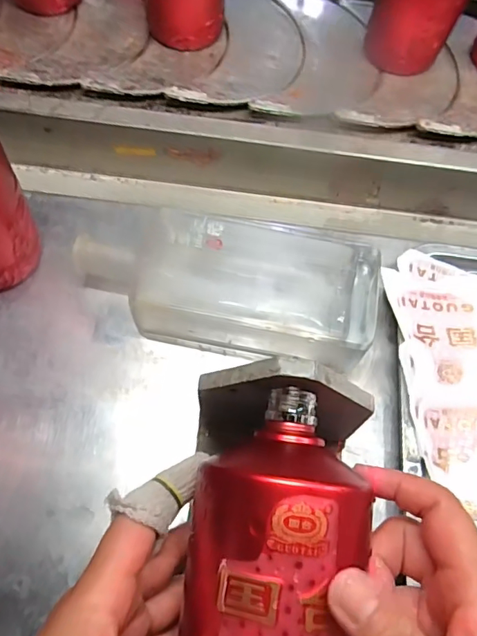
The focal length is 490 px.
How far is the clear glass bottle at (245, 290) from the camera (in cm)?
37.2
